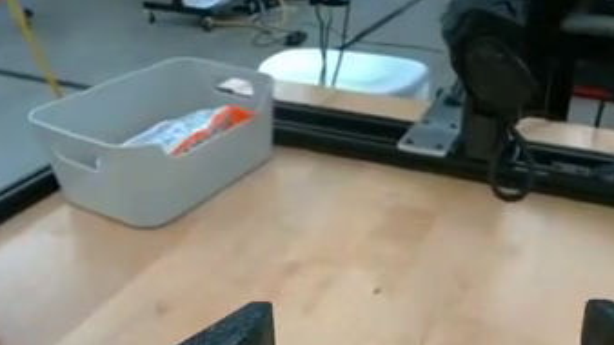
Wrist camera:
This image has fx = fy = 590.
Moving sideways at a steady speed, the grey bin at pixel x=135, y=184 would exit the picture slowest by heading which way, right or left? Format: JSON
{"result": "right"}
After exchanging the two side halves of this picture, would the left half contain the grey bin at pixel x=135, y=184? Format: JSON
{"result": "no"}
